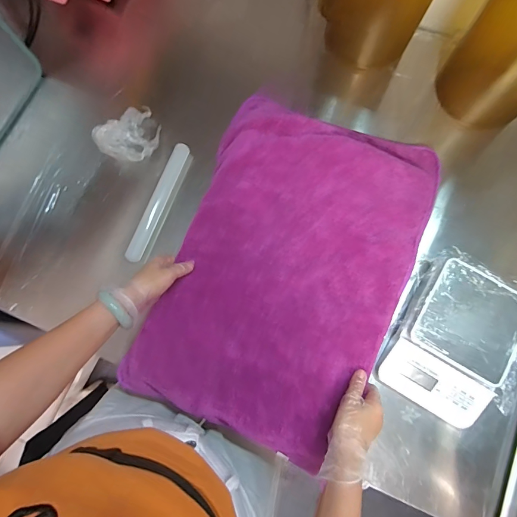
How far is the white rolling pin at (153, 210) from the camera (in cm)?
60.9
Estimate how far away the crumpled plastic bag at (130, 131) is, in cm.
62.1
